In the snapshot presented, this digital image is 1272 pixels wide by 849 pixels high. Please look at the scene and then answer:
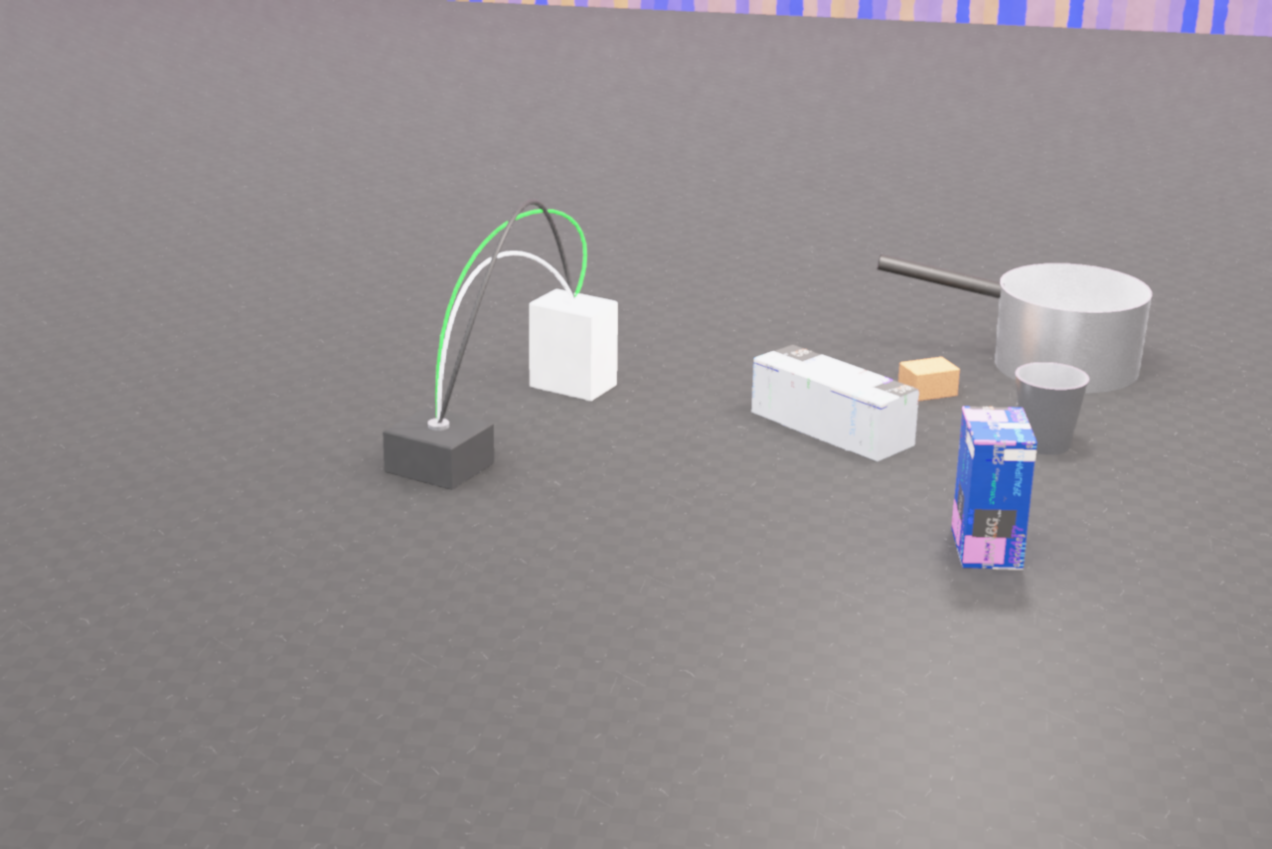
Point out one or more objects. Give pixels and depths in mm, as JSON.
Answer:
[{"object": "box", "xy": [930, 378], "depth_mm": 2467}]

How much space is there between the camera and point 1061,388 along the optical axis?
2.274 metres

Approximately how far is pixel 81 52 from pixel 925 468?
2765mm

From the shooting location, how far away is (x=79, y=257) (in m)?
2.959

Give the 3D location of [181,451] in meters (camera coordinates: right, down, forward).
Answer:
(-0.549, 0.033, 2.285)

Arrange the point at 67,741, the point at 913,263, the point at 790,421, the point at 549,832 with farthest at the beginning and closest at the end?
1. the point at 913,263
2. the point at 790,421
3. the point at 67,741
4. the point at 549,832

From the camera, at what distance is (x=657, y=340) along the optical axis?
104.90 inches

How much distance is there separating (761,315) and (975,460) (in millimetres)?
822

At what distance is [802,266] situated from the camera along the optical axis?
9.773 feet

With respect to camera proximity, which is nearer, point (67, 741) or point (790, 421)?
point (67, 741)

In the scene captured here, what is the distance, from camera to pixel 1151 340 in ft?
8.853

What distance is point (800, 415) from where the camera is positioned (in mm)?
2364

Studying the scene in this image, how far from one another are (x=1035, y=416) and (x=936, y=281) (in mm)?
333

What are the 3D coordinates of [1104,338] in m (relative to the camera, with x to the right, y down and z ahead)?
(0.614, -0.113, 2.479)

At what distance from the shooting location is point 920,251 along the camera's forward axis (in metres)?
3.064

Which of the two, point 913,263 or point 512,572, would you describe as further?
point 913,263

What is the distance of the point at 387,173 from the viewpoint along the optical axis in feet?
11.269

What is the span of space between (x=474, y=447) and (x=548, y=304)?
11.73 inches
